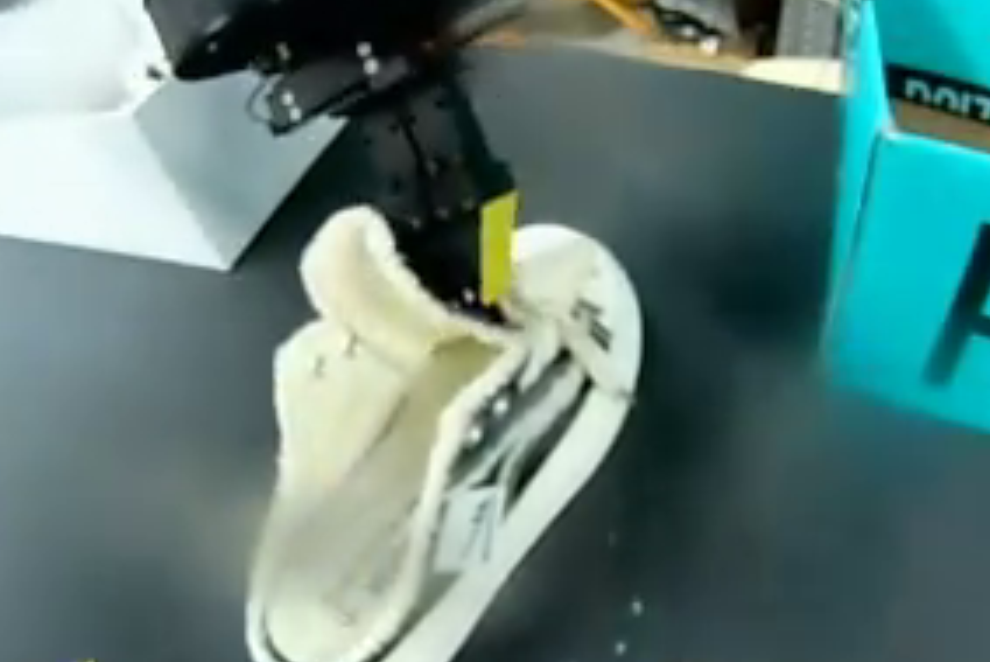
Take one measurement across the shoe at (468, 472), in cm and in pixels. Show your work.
Physical size ≈ 13.2 cm
Edges: (280, 450), (579, 486)
Size in the image = √((579 − 280)² + (486 − 450)²) = 301 px
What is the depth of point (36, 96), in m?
0.653
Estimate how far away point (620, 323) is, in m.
0.333
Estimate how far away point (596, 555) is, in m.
0.316
